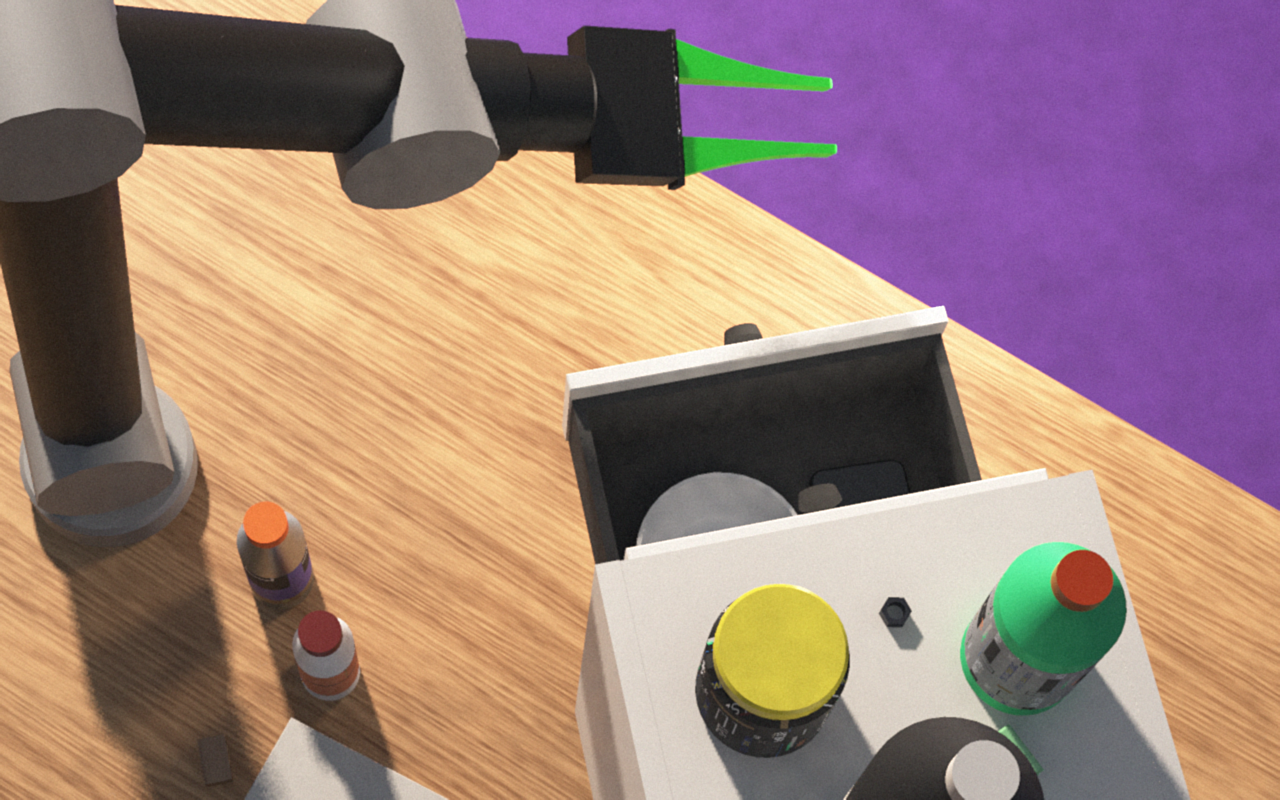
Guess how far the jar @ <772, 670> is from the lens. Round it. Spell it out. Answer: one hundred twenty-six centimetres
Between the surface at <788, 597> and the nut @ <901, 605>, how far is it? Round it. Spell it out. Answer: thirteen centimetres
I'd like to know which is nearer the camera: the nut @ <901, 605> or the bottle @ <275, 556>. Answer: the nut
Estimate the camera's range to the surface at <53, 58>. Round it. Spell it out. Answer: one hundred eighteen centimetres
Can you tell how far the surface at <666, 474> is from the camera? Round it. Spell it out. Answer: one hundred sixty-five centimetres
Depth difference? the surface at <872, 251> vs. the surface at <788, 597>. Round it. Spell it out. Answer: one hundred thirty-eight centimetres
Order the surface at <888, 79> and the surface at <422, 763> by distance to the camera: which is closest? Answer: the surface at <422, 763>
